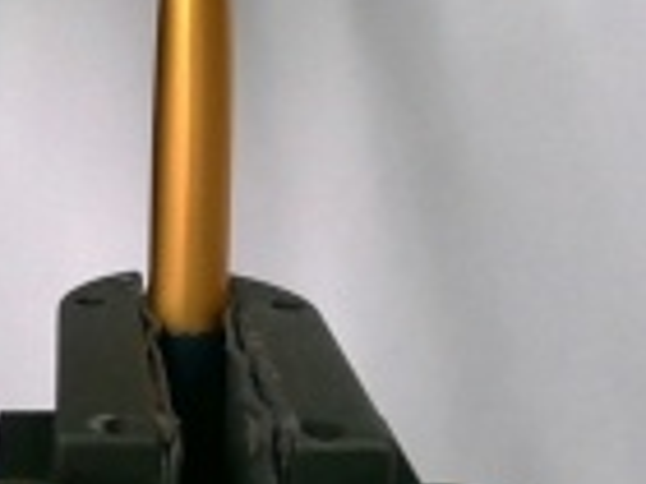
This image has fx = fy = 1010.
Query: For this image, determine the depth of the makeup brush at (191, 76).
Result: In camera coordinates, the makeup brush at (191, 76) has a depth of 3.6 inches.
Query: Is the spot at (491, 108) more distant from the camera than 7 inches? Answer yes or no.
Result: yes
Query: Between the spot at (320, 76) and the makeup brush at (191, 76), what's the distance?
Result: Between the spot at (320, 76) and the makeup brush at (191, 76), the distance is 7.0 inches.
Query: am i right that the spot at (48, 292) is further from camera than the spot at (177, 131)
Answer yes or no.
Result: yes
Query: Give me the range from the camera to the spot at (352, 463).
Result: The photo places the spot at (352, 463) at a depth of 2.9 inches.
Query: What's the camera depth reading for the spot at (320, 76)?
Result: Seen from the camera, the spot at (320, 76) lies at a depth of 10.5 inches.
